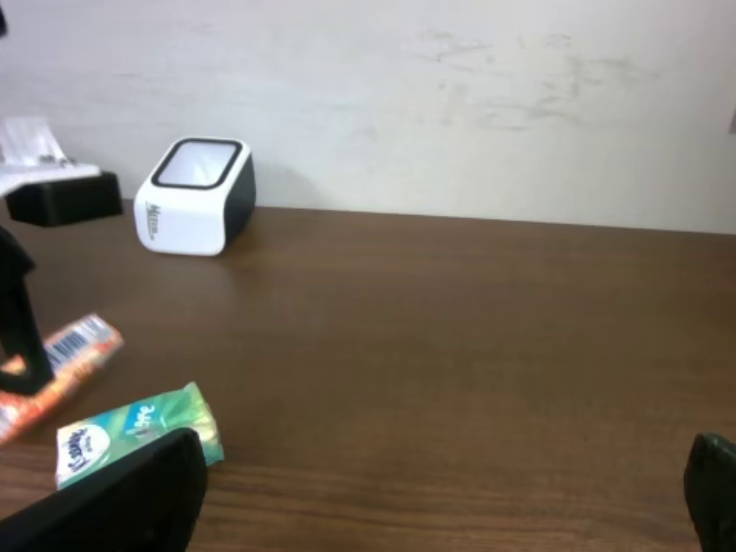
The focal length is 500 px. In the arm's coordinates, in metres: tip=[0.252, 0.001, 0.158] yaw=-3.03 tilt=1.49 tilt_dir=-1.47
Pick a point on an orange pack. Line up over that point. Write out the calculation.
Orange pack: pixel (80, 359)
Where the gripper would land: below the picture
Offset right in the picture ~ -0.223 m
Offset up in the picture ~ 0.179 m
Picture right, in the arm's axes = (cos(yaw), sin(yaw)) = (cos(-3.03), sin(-3.03)) = (-0.994, -0.111)
Picture up, in the arm's axes = (-sin(yaw), cos(yaw)) = (0.111, -0.994)
Move = offset right * picture right + offset up * picture up = -0.223 * (-0.994, -0.111) + 0.179 * (0.111, -0.994) = (0.242, -0.153) m
Goal = tip + move = (0.252, 0.001) + (0.242, -0.153) = (0.494, -0.152) m
Distance to move = sqrt(0.242**2 + (-0.153)**2) = 0.286 m
Lined up before moving (within 0.02 m)? 0.286 >= 0.02, so no
